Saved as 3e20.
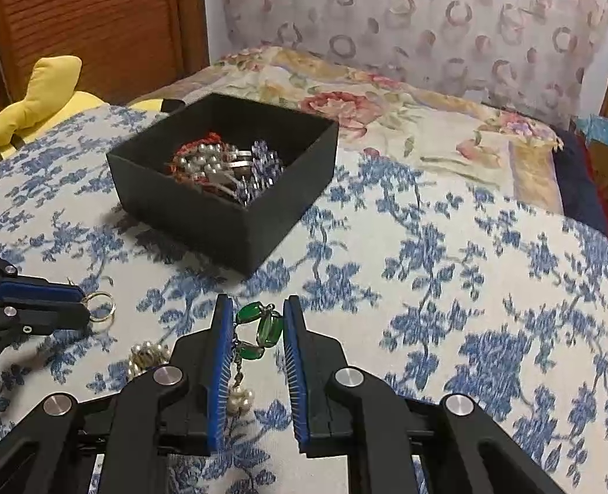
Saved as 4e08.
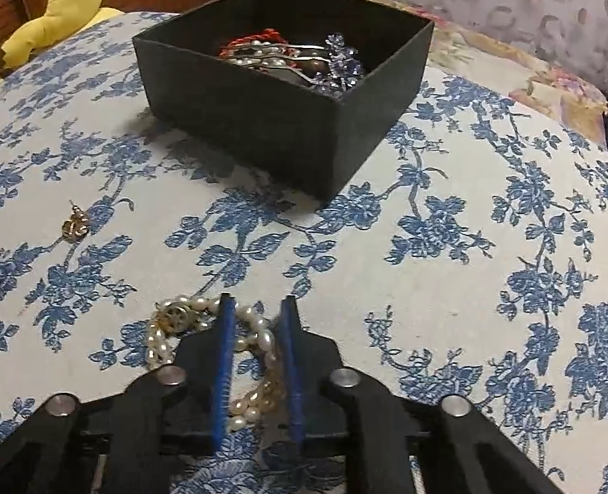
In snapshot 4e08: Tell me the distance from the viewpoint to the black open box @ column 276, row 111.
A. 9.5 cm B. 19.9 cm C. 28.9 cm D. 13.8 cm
D
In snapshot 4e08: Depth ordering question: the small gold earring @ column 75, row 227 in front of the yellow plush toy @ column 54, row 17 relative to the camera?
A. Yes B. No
A
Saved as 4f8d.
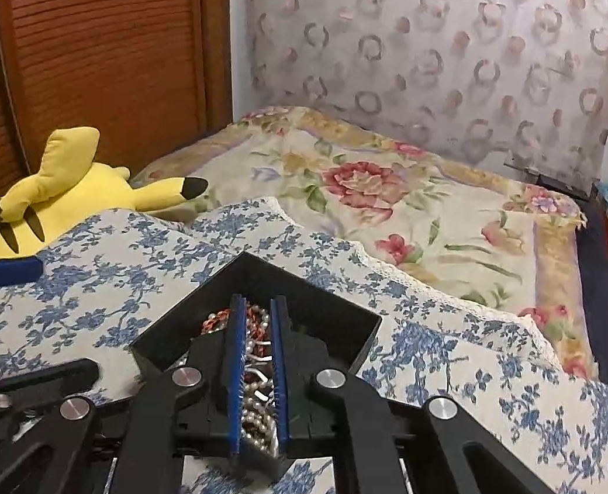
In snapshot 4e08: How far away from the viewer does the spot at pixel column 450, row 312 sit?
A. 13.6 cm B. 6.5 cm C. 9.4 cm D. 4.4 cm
A
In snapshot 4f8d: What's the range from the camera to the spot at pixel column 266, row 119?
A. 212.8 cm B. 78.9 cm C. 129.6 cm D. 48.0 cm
C
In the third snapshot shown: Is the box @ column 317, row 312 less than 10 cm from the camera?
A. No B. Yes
A
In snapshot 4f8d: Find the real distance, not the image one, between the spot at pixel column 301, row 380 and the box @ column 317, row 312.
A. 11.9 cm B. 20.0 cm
B
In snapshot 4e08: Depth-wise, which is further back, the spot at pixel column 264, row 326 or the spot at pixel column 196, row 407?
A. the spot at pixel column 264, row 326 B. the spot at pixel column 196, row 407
A
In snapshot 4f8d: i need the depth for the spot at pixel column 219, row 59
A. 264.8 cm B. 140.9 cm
B
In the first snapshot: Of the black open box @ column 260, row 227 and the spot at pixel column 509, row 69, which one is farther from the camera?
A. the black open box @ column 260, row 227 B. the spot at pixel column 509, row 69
B
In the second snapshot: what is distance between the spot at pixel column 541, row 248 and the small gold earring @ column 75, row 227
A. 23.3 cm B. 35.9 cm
A
